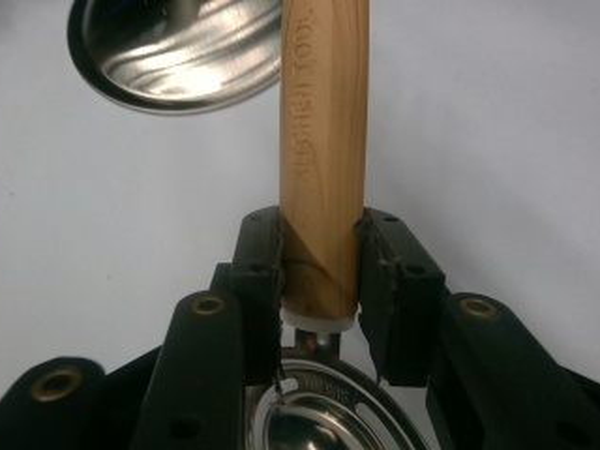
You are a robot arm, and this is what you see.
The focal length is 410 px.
What's the straight distance from pixel x=584, y=205 over to pixel x=45, y=94? In mm, please. Reply in plain English.
Pixel x=584, y=205 and pixel x=45, y=94 sit about 268 mm from each other.
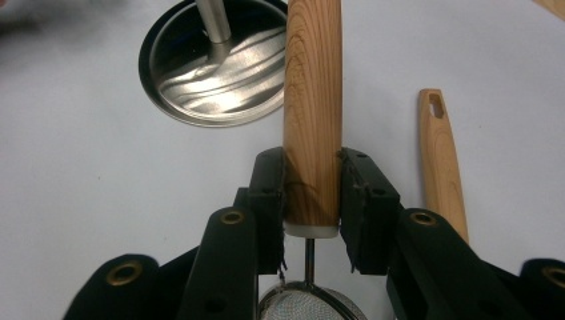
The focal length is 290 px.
What's the straight distance from pixel x=501, y=139 over to pixel x=328, y=36? In mm, please. Reply in plain English.
Pixel x=501, y=139 and pixel x=328, y=36 sit about 181 mm from each other.
